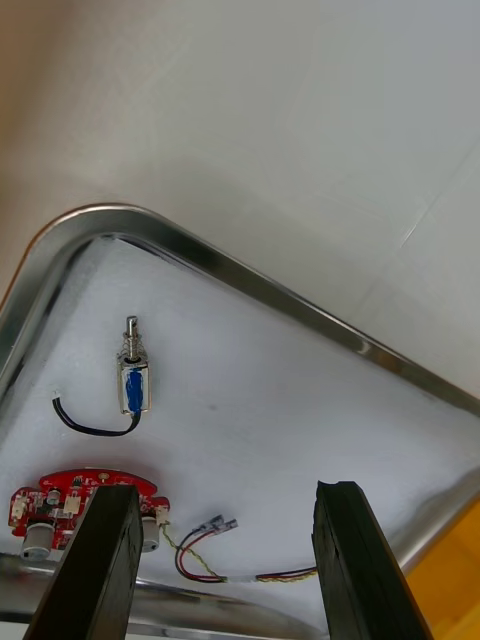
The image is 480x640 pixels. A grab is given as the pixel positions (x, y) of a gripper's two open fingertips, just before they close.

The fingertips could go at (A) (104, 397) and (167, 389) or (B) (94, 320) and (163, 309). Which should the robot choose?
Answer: A

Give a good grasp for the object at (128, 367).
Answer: [[97, 366], [169, 360]]

